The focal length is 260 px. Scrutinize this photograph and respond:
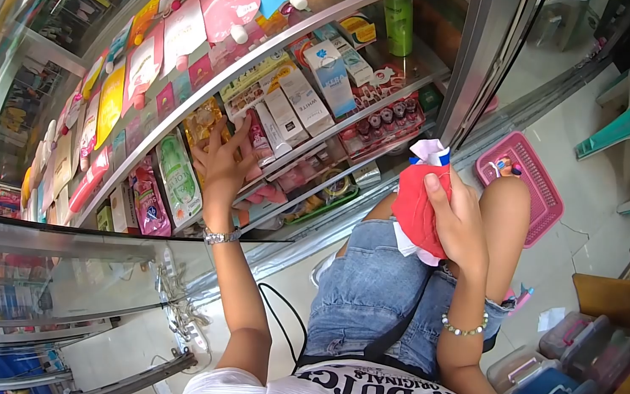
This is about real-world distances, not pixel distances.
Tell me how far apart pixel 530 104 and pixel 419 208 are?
853 millimetres

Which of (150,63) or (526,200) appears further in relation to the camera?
(526,200)

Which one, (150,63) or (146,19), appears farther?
(146,19)

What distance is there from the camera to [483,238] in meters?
0.229

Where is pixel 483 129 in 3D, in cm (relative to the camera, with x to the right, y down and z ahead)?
(55.3, -22.2, 70.2)

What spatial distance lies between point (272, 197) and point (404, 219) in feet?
1.242

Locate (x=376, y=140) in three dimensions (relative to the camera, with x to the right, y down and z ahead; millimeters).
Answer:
(115, -105, 470)

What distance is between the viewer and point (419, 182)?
0.245 m

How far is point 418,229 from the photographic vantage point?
26.4 cm

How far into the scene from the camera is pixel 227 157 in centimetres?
33.9

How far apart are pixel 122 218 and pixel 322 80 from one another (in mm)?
485

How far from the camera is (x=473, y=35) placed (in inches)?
7.48

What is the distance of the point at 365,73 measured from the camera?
352 millimetres

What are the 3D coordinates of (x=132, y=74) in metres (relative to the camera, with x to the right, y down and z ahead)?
(-0.226, -0.151, 0.235)

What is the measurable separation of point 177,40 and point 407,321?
1.515 feet

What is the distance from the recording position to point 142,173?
44.7 cm

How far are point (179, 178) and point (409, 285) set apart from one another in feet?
1.423

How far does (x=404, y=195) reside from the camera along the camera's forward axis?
9.89 inches

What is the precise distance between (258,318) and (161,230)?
0.254m

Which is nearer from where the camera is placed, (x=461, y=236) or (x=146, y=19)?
(x=461, y=236)

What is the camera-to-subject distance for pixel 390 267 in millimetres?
398
